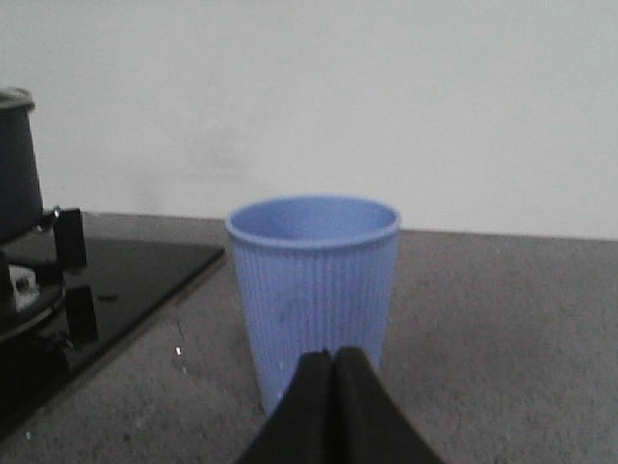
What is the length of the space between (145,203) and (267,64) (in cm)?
21.0

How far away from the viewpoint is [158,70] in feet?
2.022

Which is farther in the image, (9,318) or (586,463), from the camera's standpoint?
(9,318)

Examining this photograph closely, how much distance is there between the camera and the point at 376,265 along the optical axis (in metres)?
0.260

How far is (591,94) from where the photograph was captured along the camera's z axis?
1.689ft

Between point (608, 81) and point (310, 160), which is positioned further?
point (310, 160)

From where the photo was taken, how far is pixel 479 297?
1.467ft

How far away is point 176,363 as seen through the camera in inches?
14.55

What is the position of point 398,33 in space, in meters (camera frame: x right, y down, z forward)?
(0.081, -0.179, 0.542)

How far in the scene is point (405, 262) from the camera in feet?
1.679

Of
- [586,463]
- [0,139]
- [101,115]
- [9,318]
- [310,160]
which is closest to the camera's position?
[586,463]

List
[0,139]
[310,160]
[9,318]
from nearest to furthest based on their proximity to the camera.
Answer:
[0,139] → [9,318] → [310,160]

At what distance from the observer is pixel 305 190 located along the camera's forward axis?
0.617 metres

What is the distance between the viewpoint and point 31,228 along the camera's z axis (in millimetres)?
415

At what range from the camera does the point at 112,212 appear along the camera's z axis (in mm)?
687

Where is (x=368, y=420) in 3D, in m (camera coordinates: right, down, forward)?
(0.008, 0.025, 0.080)

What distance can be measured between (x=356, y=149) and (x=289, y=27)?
12.9 centimetres

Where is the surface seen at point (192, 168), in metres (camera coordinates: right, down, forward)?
(-0.122, -0.068, 0.643)

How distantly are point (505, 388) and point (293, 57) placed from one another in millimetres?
373

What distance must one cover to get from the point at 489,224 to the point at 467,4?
0.667 feet

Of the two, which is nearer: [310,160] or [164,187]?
[310,160]

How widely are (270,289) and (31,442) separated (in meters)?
0.145

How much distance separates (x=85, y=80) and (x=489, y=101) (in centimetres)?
40.9
